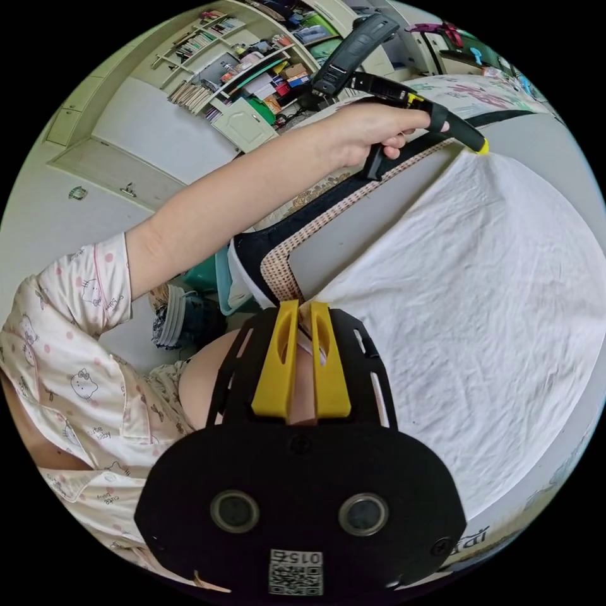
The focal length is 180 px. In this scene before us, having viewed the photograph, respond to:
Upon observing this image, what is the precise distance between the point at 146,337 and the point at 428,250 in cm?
120.5

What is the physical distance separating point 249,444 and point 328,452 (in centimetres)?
2.4

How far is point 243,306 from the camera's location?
0.59m

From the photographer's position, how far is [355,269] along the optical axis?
0.16 meters

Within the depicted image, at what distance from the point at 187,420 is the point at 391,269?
345mm

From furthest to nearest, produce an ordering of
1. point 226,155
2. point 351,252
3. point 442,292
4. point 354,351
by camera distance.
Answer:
point 226,155
point 351,252
point 442,292
point 354,351

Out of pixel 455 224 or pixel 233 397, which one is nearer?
pixel 233 397

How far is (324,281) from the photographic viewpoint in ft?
0.63

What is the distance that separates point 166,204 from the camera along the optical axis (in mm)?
139

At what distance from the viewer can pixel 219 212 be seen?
155 mm

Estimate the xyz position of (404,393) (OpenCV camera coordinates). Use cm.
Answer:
(8.4, 7.1, 12.6)

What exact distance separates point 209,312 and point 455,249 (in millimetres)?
1016

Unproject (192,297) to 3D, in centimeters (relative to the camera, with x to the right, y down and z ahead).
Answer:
(-59.9, -6.1, 84.8)

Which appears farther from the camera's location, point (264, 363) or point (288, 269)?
point (288, 269)

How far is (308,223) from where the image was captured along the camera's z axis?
0.732ft

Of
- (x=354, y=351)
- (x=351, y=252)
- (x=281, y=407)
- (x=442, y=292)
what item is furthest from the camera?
(x=351, y=252)

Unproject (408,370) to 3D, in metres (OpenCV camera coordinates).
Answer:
(0.086, 0.051, 0.129)

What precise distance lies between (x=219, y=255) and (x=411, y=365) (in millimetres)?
896

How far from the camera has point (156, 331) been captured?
730mm

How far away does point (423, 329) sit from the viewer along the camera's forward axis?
13.0 cm

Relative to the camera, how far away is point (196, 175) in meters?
1.82

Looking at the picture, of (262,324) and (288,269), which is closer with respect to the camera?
(262,324)

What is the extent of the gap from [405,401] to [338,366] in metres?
0.10
